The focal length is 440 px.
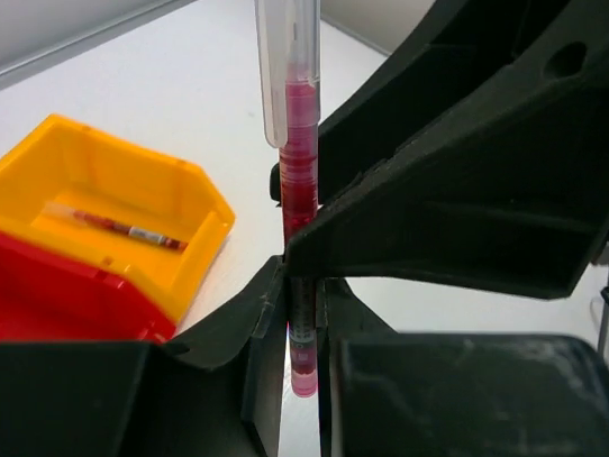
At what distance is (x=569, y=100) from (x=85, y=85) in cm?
54.8

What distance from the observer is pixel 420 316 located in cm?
43.8

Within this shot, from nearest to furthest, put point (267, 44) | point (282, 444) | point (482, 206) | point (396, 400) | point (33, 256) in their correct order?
point (396, 400) < point (267, 44) < point (482, 206) < point (33, 256) < point (282, 444)

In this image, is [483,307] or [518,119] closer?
[518,119]

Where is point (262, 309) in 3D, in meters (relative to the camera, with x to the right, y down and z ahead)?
(-0.009, 0.018, 0.099)

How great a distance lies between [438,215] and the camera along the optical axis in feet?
0.365

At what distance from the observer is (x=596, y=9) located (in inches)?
3.38

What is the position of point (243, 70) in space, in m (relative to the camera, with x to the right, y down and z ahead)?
(-0.084, -0.218, 0.600)

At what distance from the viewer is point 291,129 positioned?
102mm

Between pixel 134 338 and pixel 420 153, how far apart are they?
1.012 ft

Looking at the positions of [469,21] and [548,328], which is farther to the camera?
[548,328]

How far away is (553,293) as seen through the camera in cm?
11.8

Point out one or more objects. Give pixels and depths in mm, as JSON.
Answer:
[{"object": "red pen", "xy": [299, 158], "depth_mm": 106}]

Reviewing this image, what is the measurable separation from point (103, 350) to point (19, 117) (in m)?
0.538

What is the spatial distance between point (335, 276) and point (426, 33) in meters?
0.079

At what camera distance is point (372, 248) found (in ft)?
0.376

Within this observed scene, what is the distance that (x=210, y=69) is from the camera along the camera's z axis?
58.5 cm

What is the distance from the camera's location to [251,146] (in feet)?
1.710
